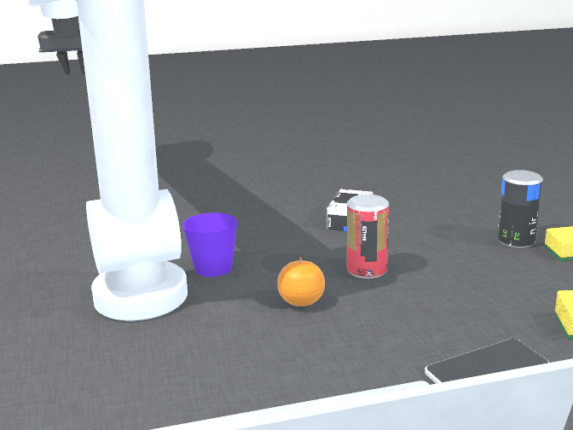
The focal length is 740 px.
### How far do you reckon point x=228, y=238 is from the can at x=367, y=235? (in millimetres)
In the real scene, point x=228, y=238 and the can at x=367, y=235 are separated by 220 mm, point to point.

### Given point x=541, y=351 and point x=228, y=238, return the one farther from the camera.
Of the pair point x=541, y=351 and point x=228, y=238, the one farther out is point x=228, y=238.

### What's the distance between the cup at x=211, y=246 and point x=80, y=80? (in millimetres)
A string stretched from the cup at x=211, y=246 to point x=80, y=80 would measure 1684 mm.

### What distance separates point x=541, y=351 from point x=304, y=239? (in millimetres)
Straight-line distance, point x=541, y=351 to point x=304, y=239: 486 mm.

